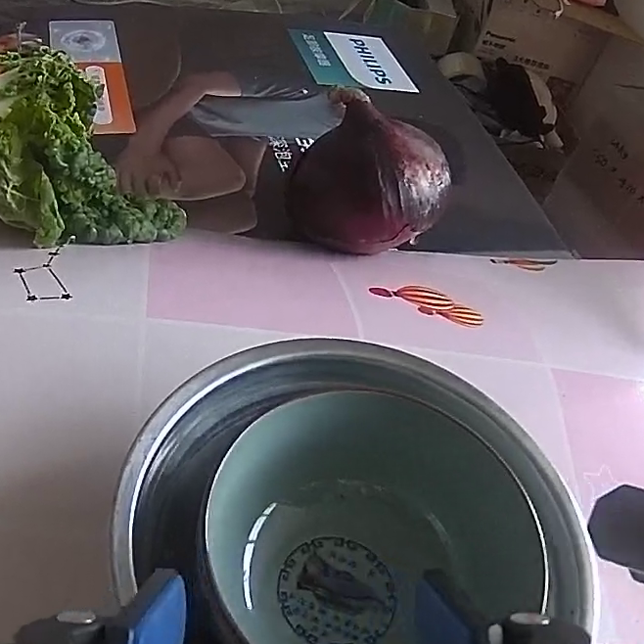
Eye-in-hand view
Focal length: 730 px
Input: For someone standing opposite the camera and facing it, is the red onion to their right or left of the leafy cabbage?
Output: Left.
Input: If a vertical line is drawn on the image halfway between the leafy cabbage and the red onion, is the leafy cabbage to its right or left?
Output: Left.
